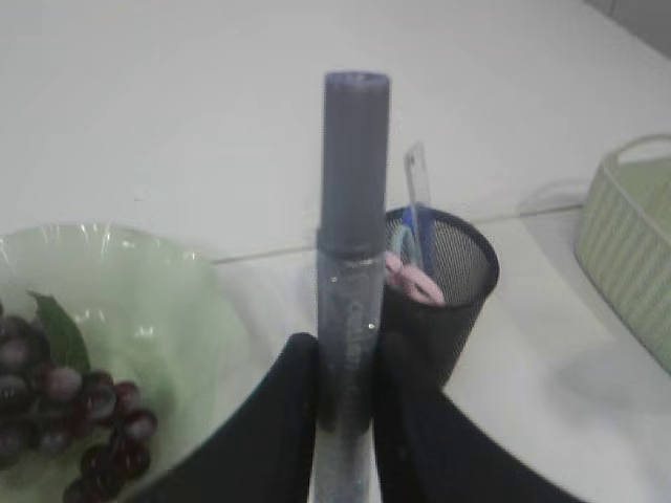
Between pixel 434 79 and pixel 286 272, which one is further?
pixel 434 79

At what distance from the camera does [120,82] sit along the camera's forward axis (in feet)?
1.96

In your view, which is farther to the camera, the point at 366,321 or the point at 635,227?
the point at 635,227

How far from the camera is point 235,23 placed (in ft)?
2.41

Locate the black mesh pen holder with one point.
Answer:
(450,267)

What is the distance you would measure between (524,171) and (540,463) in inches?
12.52

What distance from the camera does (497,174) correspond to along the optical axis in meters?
0.54

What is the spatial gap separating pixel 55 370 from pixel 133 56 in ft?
1.59

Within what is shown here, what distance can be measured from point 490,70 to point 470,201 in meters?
0.29

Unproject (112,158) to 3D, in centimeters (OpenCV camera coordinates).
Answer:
(-21.5, -7.3, 49.8)

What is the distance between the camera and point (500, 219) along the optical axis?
0.49 m

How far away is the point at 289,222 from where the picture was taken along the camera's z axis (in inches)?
18.08

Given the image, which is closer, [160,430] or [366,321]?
[366,321]

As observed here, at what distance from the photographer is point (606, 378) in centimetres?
37.5

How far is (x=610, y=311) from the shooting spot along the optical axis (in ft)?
1.38

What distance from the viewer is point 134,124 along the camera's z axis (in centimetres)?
54.2

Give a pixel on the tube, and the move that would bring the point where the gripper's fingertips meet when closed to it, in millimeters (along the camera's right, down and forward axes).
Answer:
(352, 231), offset (1, -32, -24)

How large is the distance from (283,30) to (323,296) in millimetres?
700

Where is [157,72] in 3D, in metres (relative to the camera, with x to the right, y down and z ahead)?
(-0.213, -0.193, 0.620)
